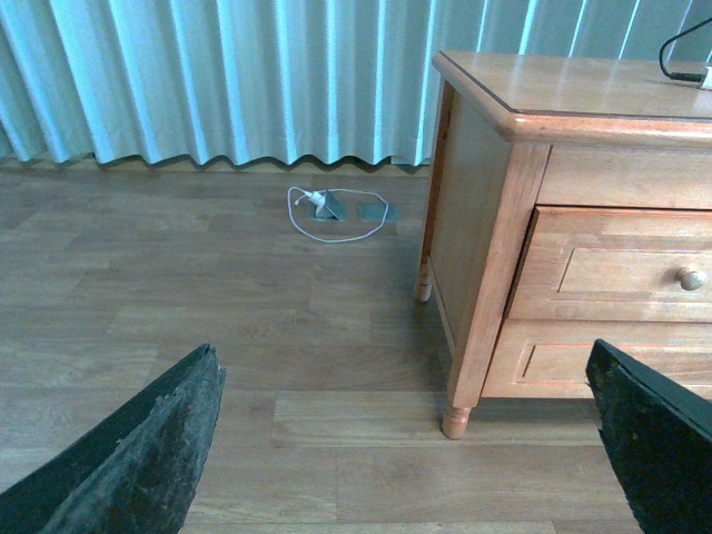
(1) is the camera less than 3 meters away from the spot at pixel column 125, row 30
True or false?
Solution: True.
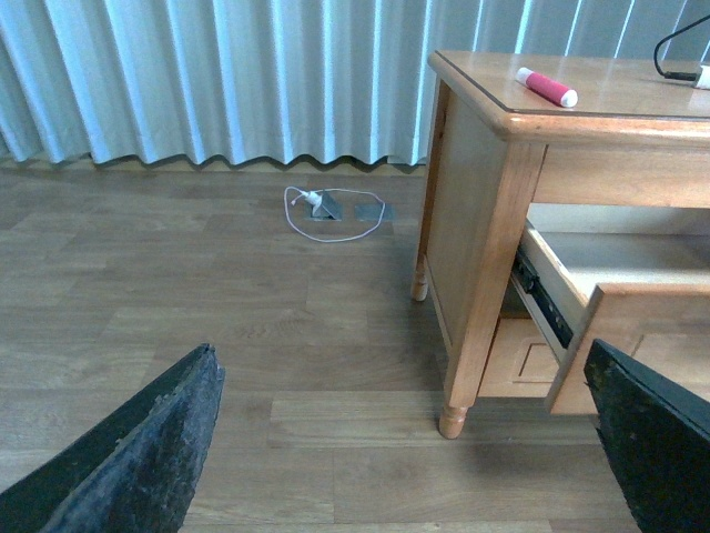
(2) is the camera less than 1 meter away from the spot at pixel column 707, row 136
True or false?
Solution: True.
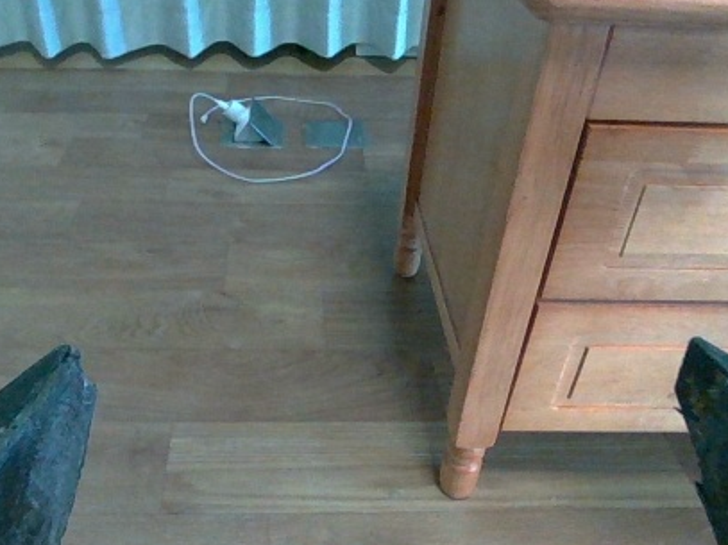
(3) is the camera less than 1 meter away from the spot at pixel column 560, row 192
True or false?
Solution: True.
